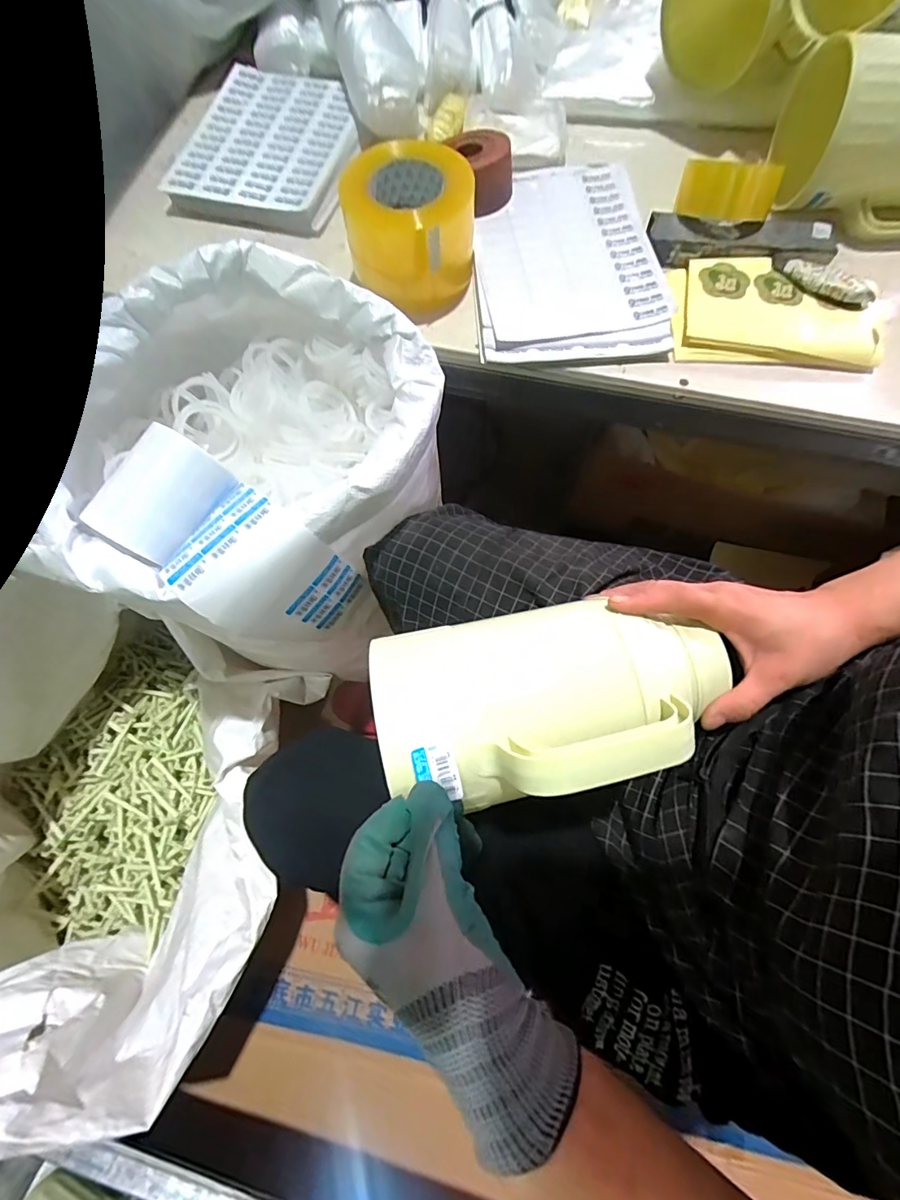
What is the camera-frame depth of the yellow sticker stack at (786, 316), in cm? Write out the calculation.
Edges: (677, 306), (882, 319)
Physical size across the line of sight: about 22.4 cm
Size in pixels = sqrt((882 - 677)^2 + (319 - 306)^2) = 205 px
Focal length: about 480 px
Depth = focal length * physical size / size in pixels = 480 * 22.4 / 205 = 52.4 cm
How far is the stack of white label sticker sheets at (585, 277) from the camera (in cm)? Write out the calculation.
Edges: (473, 277), (666, 278)
Physical size across the line of sight: about 22.6 cm
Size in pixels = sqrt((666 - 473)^2 + (278 - 277)^2) = 193 px
Depth = focal length * physical size / size in pixels = 480 * 22.6 / 193 = 56.2 cm
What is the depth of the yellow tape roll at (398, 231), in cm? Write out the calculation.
Edges: (415, 139), (416, 322)
Physical size across the line of sight: about 20.2 cm
Size in pixels = sqrt((416 - 415)^2 + (322 - 139)^2) = 183 px
Depth = focal length * physical size / size in pixels = 480 * 20.2 / 183 = 53.0 cm
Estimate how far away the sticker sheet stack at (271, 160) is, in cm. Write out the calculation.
Edges: (166, 173), (336, 204)
Physical size across the line of sight: about 23.0 cm
Size in pixels = sqrt((336 - 166)^2 + (204 - 173)^2) = 173 px
Depth = focal length * physical size / size in pixels = 480 * 23.0 / 173 = 63.8 cm
